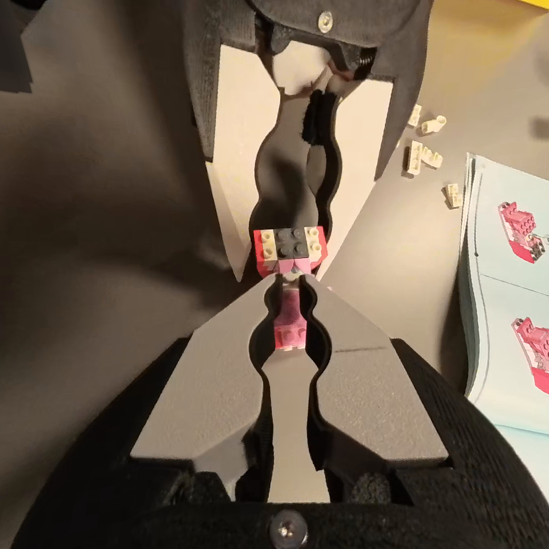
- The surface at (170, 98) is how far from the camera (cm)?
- Close to 21.7 centimeters.
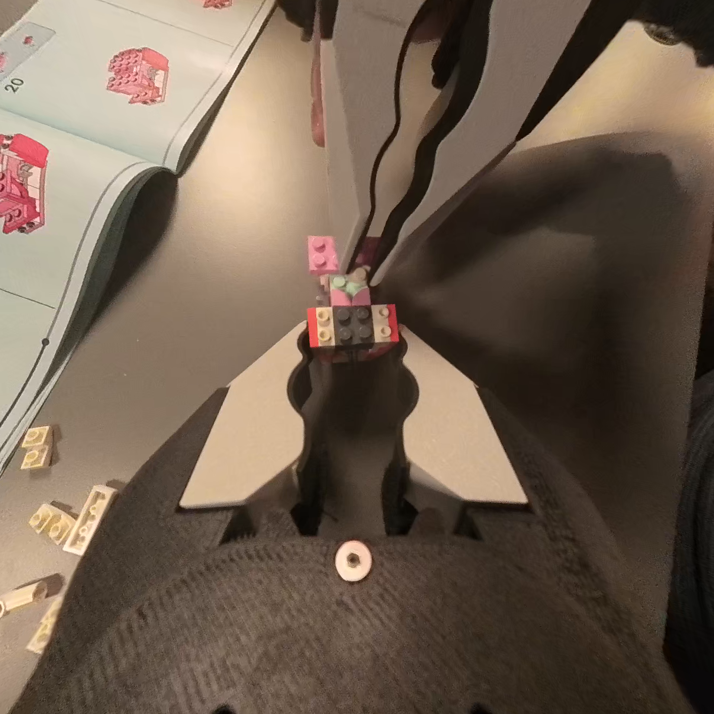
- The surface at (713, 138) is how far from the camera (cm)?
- Close to 22.1 centimeters.
